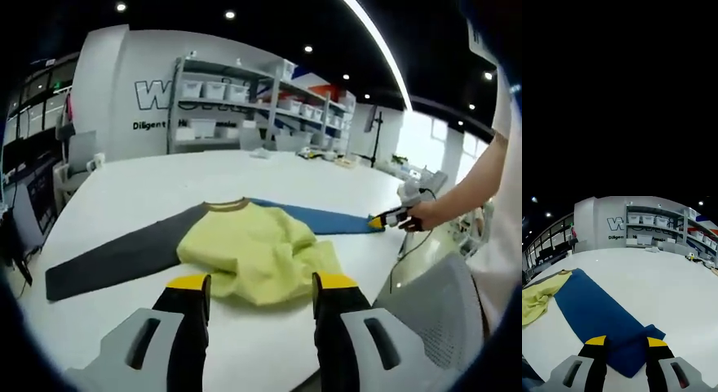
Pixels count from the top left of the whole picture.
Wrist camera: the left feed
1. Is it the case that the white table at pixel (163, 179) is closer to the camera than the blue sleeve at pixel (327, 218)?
No
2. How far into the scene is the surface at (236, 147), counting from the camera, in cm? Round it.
About 257 centimeters.
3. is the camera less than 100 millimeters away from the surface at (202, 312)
Yes
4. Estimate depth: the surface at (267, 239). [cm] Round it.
Roughly 35 centimeters from the viewpoint.
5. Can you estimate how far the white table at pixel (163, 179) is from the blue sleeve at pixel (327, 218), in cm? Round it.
Looks like 59 centimeters.
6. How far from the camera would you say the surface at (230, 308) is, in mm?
199 millimeters or so.
